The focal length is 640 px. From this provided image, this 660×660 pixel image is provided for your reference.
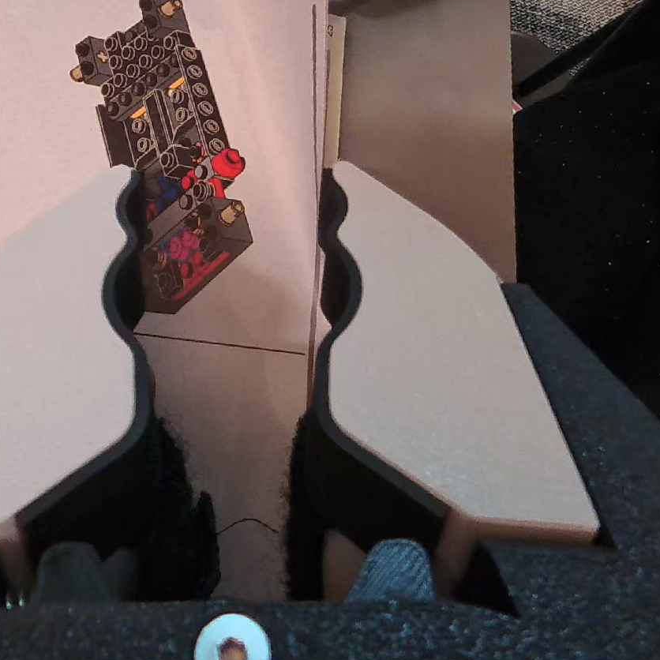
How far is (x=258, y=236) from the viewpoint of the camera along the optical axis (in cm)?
15.3

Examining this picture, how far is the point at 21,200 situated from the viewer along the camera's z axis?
13.1 cm

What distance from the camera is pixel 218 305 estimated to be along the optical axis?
0.147m

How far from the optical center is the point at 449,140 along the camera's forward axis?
7.08 inches

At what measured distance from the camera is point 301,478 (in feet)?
0.496

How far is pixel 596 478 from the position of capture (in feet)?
0.247

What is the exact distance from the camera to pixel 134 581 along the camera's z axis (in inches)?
5.26
